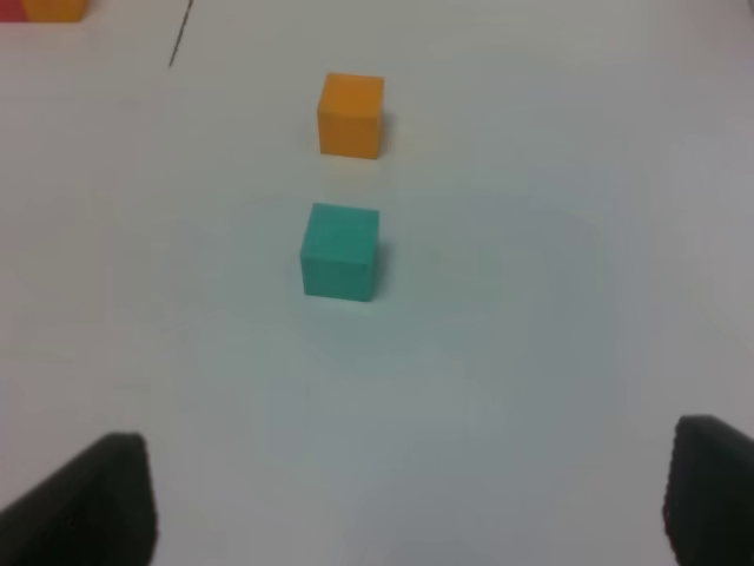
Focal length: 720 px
The teal cube at (339, 250) closer than 6 in to the fingertips?
=> no
Distance the end effector must still advance to come level with the orange cube at (351, 114) in inches? Answer in a sentence.
=> In the gripper's forward direction, the gap from the tips to the orange cube at (351, 114) measures 15.2 in.
